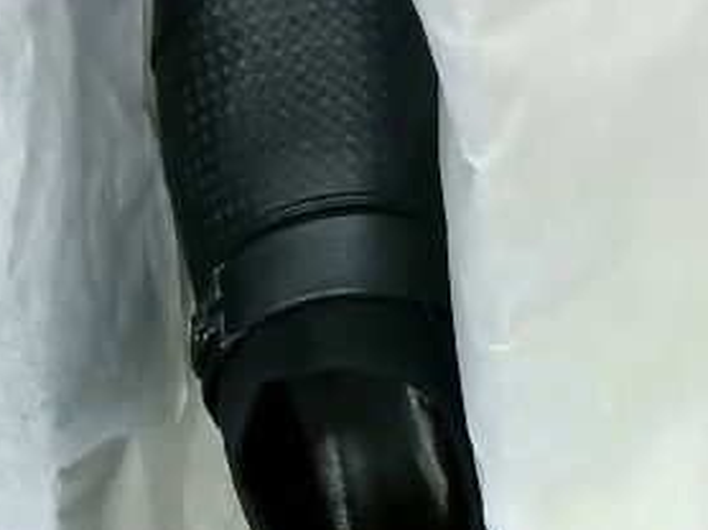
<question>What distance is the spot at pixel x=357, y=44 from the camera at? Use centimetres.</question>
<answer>17.7 cm.</answer>
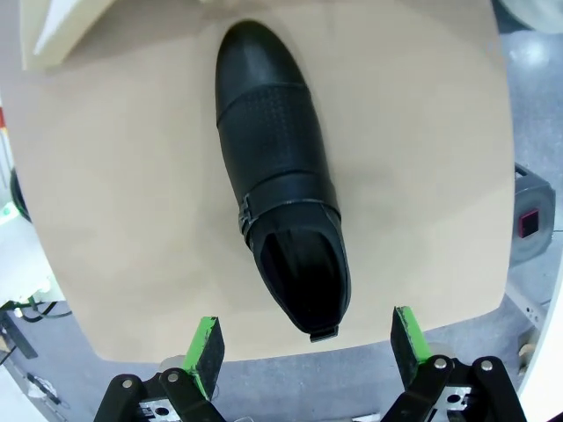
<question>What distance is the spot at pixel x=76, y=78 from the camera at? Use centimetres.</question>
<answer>28.3 cm.</answer>
